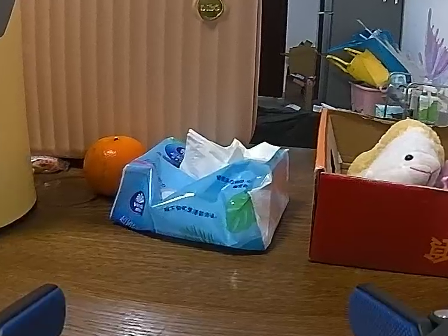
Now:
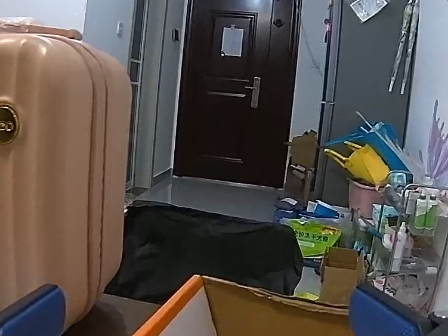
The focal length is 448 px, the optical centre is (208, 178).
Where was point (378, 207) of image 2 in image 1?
[381, 107]
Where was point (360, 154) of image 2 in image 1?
[361, 59]
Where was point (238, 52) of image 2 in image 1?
out of view
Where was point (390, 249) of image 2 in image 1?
hidden
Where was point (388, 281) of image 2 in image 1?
hidden
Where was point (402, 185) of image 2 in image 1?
[404, 85]
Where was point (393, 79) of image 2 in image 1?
out of view
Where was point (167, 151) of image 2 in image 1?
hidden
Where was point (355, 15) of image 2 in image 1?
out of view
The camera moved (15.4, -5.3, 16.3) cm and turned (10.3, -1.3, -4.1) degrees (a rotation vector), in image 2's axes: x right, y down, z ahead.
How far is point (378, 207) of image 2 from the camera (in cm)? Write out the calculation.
Match in image 1: (381, 107)
Lens distortion: too large to triangulate
Depth by eye ≈ 212.9 cm
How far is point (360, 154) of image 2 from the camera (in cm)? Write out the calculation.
Match in image 1: (361, 59)
Lens distortion: too large to triangulate
Depth by eye ≈ 237.4 cm
